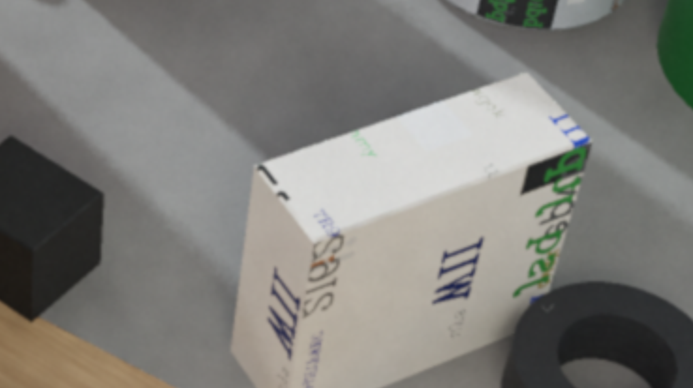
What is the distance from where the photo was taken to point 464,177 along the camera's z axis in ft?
1.624

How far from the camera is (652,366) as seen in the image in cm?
54.8

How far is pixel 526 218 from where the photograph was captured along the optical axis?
519 mm

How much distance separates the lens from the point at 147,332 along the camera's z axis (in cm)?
54.2

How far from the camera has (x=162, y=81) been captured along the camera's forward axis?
614mm

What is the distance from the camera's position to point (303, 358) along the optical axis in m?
0.507

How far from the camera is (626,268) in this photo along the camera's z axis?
1.910 ft
